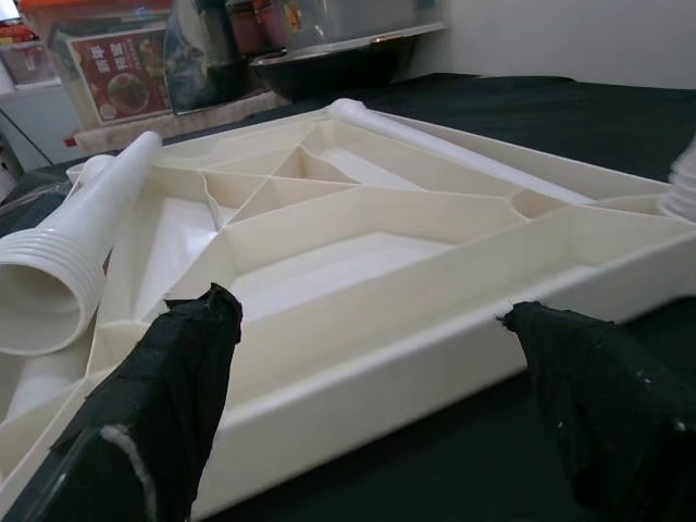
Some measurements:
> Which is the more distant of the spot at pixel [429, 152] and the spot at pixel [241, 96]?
Comparing how far the spot at pixel [429, 152] and the spot at pixel [241, 96] are from the camera, the farther is the spot at pixel [241, 96].
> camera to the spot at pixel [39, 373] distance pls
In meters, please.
Looking through the camera, the spot at pixel [39, 373] is about 0.177 m away.
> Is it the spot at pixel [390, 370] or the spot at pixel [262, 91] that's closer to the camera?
Of the spot at pixel [390, 370] and the spot at pixel [262, 91], nearest the camera position is the spot at pixel [390, 370].
